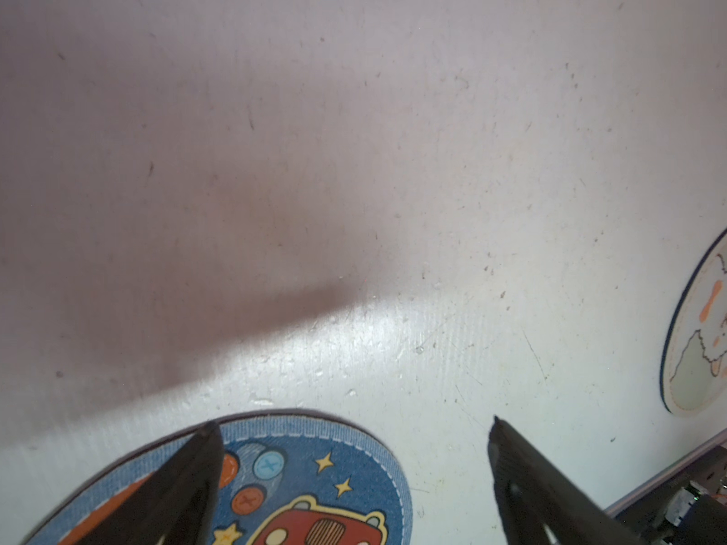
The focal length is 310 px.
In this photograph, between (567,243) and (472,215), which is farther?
(567,243)

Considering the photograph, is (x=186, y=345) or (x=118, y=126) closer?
(x=118, y=126)

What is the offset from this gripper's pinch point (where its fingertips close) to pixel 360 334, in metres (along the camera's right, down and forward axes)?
(0.002, -0.024, 0.039)

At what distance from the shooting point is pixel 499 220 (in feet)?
0.502

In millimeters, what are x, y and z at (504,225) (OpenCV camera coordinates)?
(70, -22, 155)

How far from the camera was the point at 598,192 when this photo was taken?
17.8 centimetres

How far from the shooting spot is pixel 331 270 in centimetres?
12.2

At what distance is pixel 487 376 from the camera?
17.6cm

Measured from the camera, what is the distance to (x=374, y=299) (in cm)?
13.4

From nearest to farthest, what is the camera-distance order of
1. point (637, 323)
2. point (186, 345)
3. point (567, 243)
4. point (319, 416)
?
point (186, 345)
point (319, 416)
point (567, 243)
point (637, 323)

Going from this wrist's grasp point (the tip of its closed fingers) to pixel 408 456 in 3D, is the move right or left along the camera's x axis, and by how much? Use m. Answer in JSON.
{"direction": "right", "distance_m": 0.028}

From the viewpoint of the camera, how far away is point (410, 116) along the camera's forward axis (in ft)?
0.398

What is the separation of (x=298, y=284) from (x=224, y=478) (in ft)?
0.263

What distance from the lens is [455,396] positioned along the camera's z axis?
16.9cm

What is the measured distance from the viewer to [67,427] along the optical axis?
3.80 inches

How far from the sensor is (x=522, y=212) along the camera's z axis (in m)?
0.158

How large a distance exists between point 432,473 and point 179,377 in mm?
145

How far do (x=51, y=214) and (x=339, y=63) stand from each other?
9.9 cm

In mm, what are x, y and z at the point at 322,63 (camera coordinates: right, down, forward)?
(-14, -67, 103)

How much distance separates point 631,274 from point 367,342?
19.3cm

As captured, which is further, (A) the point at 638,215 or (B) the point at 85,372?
(A) the point at 638,215

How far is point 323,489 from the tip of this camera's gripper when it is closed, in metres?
0.070

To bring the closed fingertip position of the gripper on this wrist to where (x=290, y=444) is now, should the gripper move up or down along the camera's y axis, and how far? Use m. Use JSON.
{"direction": "down", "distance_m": 0.020}

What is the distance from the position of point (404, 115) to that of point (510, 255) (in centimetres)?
8.8

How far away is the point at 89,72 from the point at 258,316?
0.273 ft

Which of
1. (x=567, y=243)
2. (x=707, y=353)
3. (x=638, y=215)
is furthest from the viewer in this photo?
(x=707, y=353)

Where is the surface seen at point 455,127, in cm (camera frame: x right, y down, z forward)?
(3.9, -5.8, 13.1)
